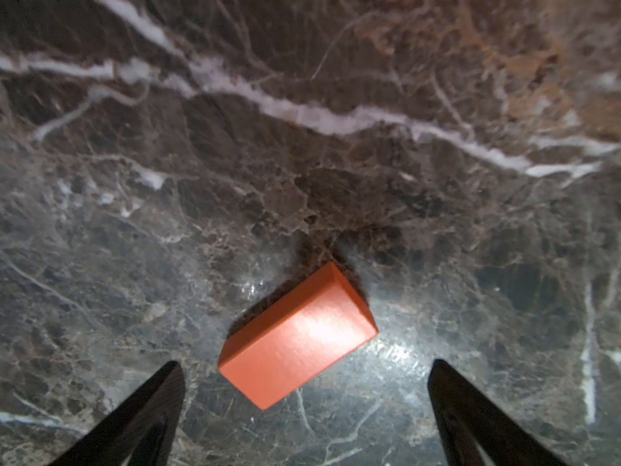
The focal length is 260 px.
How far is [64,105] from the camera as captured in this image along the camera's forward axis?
0.086 m

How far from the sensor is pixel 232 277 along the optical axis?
0.109 metres

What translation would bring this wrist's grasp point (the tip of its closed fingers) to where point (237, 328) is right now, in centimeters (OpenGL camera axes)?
(-3.0, 0.8, -2.1)

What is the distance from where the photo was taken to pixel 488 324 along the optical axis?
4.81 inches

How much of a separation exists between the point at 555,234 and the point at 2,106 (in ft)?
0.691

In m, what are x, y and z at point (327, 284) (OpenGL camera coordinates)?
(0.006, -0.018, -0.096)

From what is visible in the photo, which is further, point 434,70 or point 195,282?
point 195,282

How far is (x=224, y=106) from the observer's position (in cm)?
8.8

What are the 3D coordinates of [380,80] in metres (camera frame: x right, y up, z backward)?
(0.024, 0.048, -0.088)

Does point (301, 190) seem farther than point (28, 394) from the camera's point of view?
No

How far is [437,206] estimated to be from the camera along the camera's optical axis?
4.06 inches

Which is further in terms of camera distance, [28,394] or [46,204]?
[28,394]

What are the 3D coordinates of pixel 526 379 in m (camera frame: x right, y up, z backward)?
(0.106, -0.068, -0.133)

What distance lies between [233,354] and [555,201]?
13.8cm

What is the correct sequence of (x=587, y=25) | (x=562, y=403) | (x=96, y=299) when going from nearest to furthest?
1. (x=587, y=25)
2. (x=96, y=299)
3. (x=562, y=403)

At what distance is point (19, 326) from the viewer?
113 millimetres

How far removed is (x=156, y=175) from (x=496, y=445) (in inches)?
4.94

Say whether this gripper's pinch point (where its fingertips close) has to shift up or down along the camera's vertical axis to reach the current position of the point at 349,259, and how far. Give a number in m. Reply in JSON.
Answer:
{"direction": "up", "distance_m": 0.038}

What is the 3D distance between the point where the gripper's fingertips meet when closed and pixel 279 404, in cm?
5.1

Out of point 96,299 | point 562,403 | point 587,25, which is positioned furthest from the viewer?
point 562,403

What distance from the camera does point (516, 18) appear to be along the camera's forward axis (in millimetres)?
84

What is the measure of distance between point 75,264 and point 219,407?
9.1cm

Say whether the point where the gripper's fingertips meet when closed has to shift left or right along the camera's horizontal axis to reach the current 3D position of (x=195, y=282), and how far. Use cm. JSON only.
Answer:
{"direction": "left", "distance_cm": 4.6}

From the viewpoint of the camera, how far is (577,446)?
0.150 meters

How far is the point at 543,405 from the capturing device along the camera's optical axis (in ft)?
0.458

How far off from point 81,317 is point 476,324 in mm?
176

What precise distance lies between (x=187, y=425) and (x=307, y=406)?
0.206 ft
